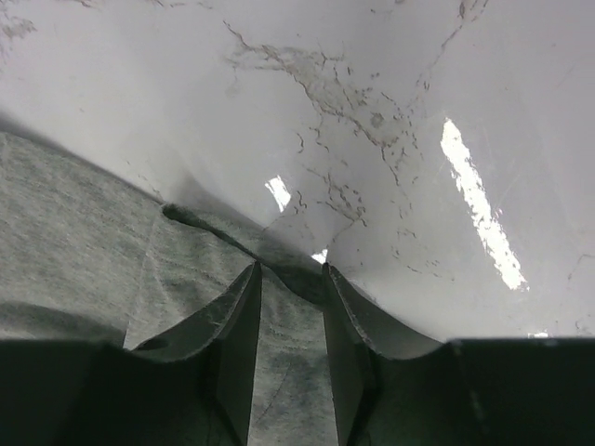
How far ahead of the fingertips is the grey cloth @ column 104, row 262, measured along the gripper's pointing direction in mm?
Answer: 21
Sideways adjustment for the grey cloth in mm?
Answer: left by 92
